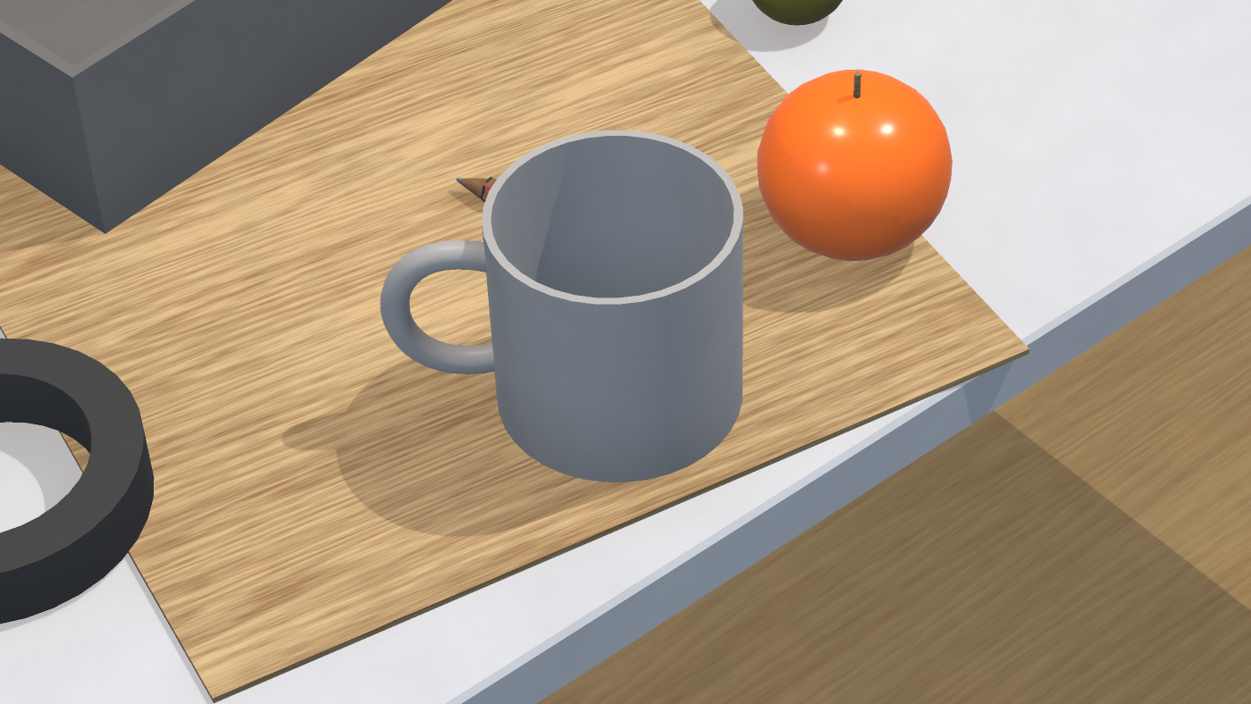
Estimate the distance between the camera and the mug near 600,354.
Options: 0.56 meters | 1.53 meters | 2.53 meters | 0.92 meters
0.92 meters

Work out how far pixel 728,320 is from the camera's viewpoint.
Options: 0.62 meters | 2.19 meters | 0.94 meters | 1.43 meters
0.94 meters

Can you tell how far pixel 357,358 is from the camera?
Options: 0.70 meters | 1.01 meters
1.01 meters

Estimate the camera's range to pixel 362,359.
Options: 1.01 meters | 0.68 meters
1.01 meters

